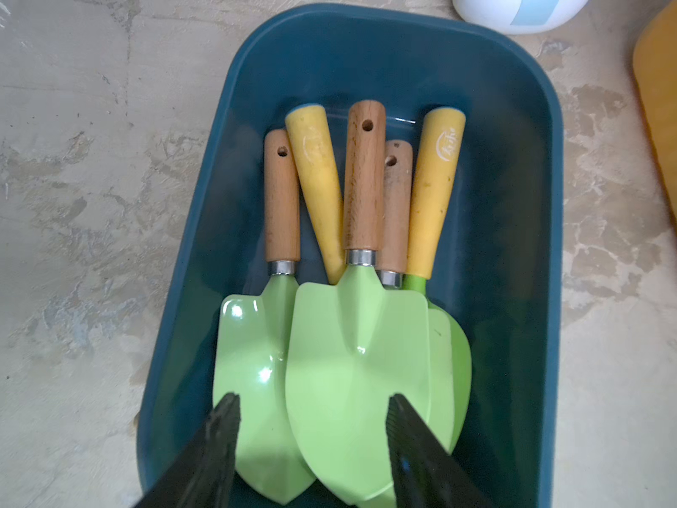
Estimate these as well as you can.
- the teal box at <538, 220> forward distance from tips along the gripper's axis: 6.0 cm
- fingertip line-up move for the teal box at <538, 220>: Right 10.1 cm / up 3.9 cm
